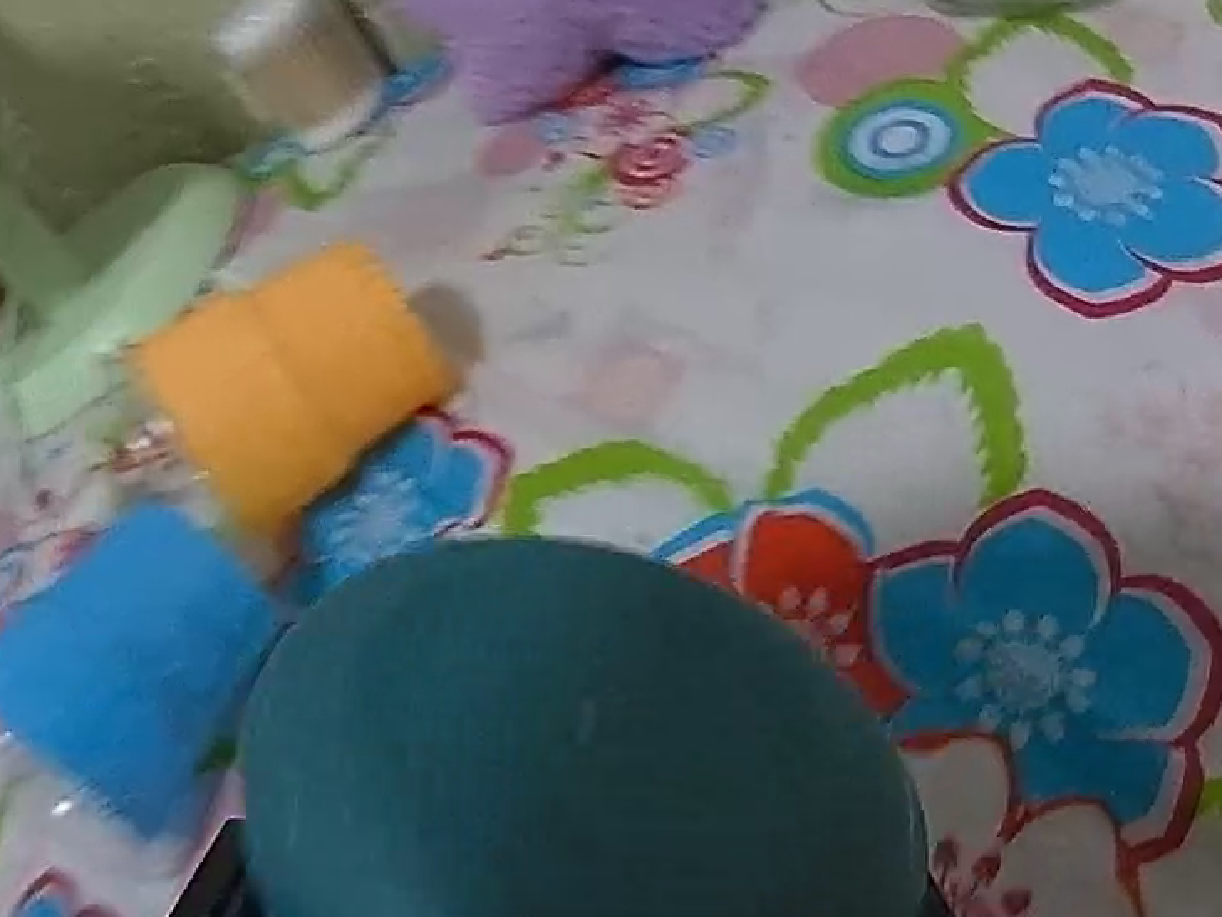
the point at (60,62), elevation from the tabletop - 10 centimeters
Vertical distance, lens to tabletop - 18 centimeters
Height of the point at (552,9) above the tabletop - 4 centimeters
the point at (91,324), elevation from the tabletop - 2 centimeters
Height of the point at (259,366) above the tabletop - 5 centimeters
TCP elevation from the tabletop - 7 centimeters
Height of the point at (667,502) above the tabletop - 0 centimeters
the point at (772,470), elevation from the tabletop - 0 centimeters
